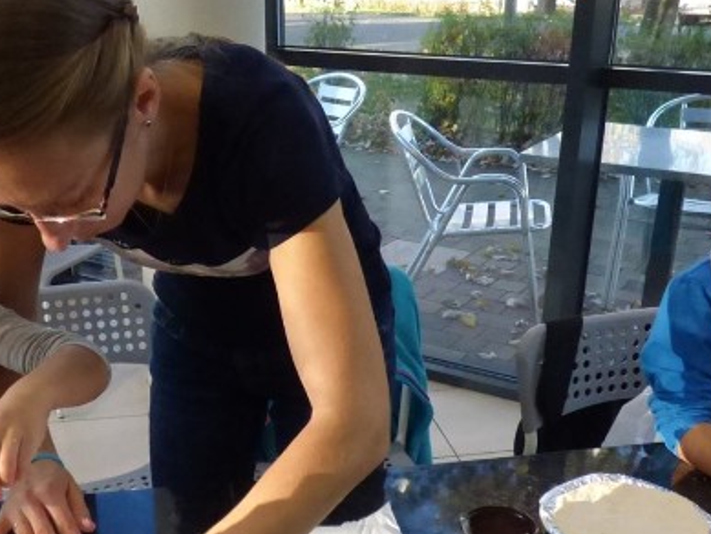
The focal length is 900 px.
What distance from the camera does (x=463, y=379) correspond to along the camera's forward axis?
3142 millimetres

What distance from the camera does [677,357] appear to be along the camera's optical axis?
135 centimetres

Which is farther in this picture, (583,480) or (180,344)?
(180,344)

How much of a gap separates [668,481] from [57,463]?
0.77 m

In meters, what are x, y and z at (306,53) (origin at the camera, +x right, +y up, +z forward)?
(-0.17, 0.71, 3.09)

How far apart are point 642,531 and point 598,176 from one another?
1912 millimetres

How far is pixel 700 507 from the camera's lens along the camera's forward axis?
1.10 metres

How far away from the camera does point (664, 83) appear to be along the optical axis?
8.40 feet

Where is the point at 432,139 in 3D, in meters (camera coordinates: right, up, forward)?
(0.26, 0.43, 3.15)

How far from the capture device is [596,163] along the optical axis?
2.78 metres

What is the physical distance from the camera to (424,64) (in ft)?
9.57

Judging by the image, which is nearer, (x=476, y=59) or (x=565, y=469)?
(x=565, y=469)

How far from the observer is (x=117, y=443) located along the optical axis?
2738 millimetres

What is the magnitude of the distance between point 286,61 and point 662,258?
1.39m

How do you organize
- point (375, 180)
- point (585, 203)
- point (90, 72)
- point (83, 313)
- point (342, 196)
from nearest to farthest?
point (90, 72), point (342, 196), point (83, 313), point (585, 203), point (375, 180)

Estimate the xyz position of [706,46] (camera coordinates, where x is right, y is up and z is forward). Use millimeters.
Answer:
(935, 583, 2565)

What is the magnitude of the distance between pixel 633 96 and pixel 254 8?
1122mm

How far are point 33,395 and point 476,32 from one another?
2135 millimetres

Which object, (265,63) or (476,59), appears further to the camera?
(476,59)

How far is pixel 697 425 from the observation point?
4.06ft

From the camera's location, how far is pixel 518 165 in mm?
3010

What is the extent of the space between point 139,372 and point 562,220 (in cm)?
156

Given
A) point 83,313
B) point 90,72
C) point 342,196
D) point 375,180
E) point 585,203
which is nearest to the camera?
point 90,72
